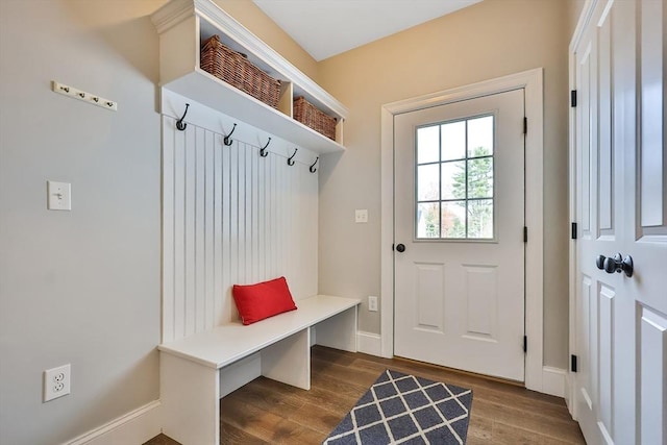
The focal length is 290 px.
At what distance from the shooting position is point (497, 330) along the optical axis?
2014 millimetres

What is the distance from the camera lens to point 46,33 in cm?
117

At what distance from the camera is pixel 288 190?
242cm

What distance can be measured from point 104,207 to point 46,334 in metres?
0.55

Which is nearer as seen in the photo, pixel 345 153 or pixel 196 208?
pixel 196 208

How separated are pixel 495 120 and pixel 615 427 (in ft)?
5.79

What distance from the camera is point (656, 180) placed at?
2.64ft

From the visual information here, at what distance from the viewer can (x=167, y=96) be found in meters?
1.56

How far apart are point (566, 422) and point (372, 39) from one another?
2944 millimetres

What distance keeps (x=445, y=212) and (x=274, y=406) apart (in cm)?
174

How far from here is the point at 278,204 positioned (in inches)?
91.8

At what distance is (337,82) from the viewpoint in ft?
8.87

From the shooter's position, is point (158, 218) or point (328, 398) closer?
point (158, 218)

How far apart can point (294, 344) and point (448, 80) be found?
2.22 metres

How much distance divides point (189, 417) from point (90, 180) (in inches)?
47.1

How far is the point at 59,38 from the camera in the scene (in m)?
1.21

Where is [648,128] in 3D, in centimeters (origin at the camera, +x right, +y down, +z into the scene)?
(91, -27, 84)

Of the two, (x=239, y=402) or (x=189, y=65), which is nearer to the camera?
(x=189, y=65)

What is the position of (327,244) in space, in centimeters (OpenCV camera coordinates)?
(-5, 20, 270)

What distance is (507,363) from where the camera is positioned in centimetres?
199

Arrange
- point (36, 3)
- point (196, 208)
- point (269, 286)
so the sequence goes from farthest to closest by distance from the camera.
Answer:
point (269, 286), point (196, 208), point (36, 3)

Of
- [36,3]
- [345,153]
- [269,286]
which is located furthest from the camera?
[345,153]

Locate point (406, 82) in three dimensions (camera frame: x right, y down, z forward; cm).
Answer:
(60, -113, 237)
